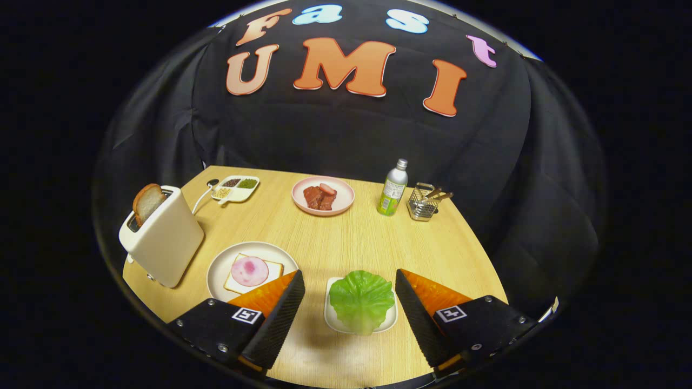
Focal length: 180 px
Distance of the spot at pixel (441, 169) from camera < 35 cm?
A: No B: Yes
A
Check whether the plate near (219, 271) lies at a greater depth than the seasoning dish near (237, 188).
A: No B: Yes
A
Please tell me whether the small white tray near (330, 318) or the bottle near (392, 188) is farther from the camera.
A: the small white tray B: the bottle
B
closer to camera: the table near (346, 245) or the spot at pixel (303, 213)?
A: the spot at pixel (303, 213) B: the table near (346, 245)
B
